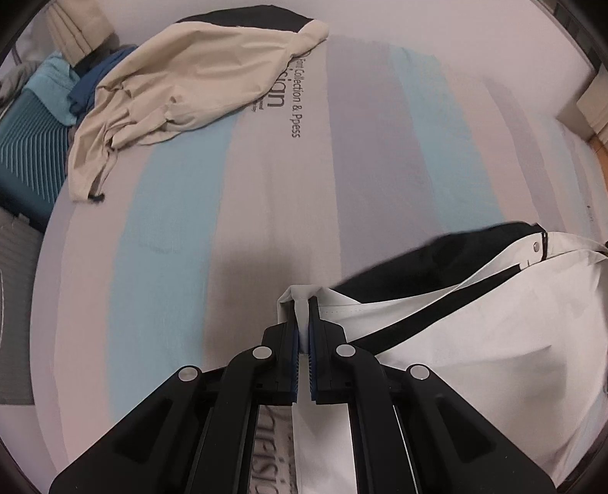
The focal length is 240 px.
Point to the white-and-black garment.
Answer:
(477, 329)

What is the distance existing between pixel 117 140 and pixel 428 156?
1.713 ft

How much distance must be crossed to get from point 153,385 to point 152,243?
0.176 meters

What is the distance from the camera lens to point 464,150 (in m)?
0.325

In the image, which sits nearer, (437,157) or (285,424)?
(285,424)

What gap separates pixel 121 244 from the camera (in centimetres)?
25.4

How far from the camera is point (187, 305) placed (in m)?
0.235

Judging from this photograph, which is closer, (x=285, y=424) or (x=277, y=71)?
(x=285, y=424)

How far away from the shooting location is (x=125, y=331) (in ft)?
0.717

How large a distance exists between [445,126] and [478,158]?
0.085 m

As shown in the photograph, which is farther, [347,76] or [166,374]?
[347,76]

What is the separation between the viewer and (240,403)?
0.053 m

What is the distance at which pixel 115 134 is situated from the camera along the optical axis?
0.948 feet

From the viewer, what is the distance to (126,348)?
0.692 feet

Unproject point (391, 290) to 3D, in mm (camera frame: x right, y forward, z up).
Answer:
(91, 233, -45)

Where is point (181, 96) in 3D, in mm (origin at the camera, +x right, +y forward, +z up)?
(-195, 289, 244)

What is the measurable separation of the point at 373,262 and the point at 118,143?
1.481ft

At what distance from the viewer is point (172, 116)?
0.297 metres
